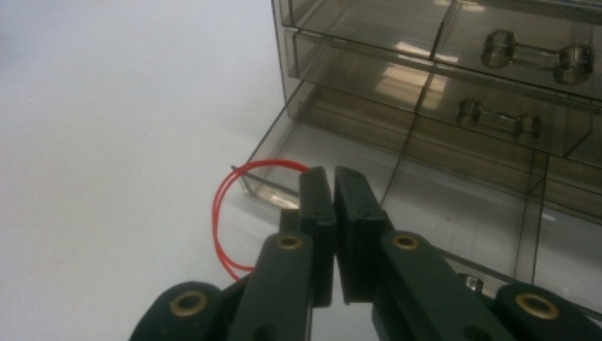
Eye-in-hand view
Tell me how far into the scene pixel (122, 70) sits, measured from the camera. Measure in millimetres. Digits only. 266
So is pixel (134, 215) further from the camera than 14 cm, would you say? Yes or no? Yes.
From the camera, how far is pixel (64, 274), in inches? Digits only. 6.6
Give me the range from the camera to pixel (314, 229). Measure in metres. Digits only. 0.074
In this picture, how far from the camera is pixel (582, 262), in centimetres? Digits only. 15.7
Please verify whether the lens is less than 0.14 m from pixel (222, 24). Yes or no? No.
